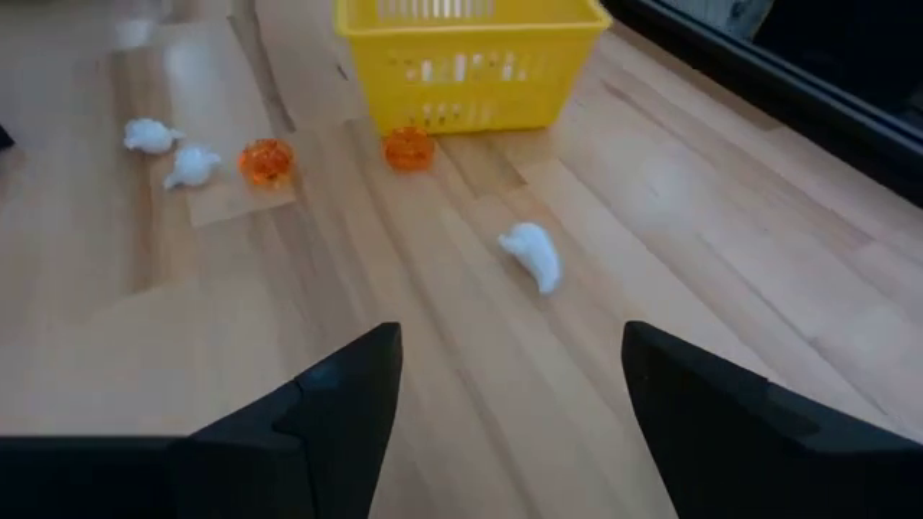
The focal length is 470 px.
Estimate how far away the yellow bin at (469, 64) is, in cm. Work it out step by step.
Actual size ~ 9.6 cm
Edge pixels: (356, 67), (580, 67)
Size in pixels = 580 - 356 = 224 px
Depth = focal length * actual size / size in pixels = 470 * 9.6 / 224 = 20.1 cm
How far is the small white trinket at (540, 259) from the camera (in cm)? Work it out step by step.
Actual size ~ 2.6 cm
Edge pixels: (513, 227), (559, 281)
Size in pixels = sqrt((559 - 513)**2 + (281 - 227)**2) = 71 px
Depth = focal length * actual size / size in pixels = 470 * 2.6 / 71 = 17.2 cm
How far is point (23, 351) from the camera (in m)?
0.145
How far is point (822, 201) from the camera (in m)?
0.213
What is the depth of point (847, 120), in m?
0.229
